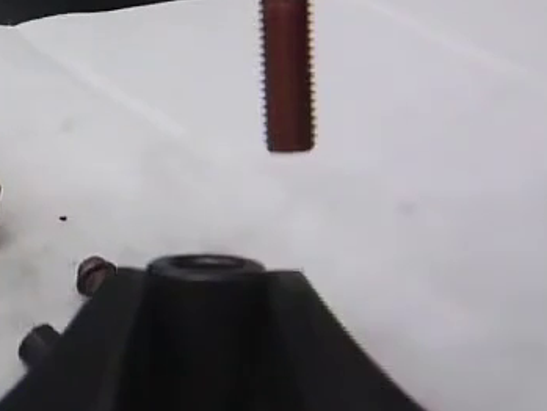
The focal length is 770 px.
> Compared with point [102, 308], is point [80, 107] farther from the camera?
Yes.
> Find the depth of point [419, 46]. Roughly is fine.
Roughly 77 cm.
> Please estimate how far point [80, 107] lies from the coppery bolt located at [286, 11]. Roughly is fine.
Roughly 42 cm.
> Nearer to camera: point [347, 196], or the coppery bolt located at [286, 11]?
The coppery bolt located at [286, 11].
